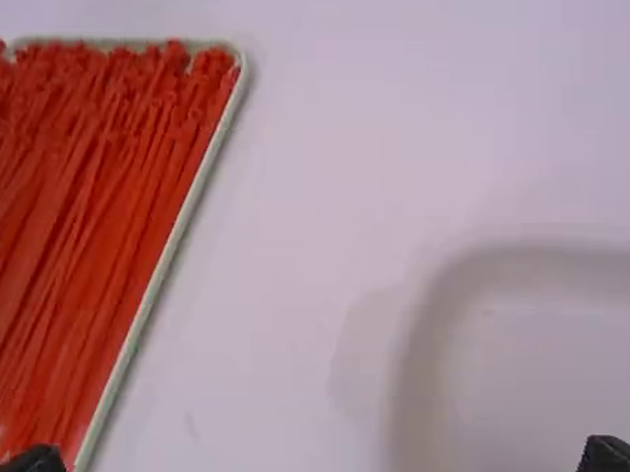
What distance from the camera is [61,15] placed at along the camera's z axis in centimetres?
50.3

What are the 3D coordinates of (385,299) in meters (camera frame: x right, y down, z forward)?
(0.038, 0.034, 0.288)

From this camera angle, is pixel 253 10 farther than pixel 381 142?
Yes

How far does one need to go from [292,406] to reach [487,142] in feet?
0.602

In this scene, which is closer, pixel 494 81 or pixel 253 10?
pixel 494 81

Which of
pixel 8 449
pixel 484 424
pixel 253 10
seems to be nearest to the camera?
pixel 484 424

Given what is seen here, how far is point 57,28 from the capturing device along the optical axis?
19.54 inches

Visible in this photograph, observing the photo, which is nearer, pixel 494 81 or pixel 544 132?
pixel 544 132

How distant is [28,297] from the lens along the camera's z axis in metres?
0.359

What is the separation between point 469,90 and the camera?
330mm

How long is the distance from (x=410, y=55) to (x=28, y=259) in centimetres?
29.1

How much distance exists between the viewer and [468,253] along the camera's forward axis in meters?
0.274

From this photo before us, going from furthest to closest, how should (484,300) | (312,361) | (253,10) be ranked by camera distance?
1. (253,10)
2. (312,361)
3. (484,300)

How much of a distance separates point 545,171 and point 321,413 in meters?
0.176

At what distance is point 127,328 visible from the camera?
32.2 centimetres

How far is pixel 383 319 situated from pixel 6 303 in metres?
0.256

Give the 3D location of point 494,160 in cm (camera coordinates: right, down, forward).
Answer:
(10.0, -4.2, 30.4)

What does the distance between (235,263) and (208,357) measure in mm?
58

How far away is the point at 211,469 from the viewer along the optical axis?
0.910 feet

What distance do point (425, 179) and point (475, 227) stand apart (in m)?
0.042

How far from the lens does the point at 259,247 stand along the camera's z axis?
32.8 cm

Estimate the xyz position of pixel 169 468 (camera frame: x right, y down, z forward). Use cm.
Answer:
(-7.9, 12.6, 28.5)

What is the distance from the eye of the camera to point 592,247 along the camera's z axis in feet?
0.872
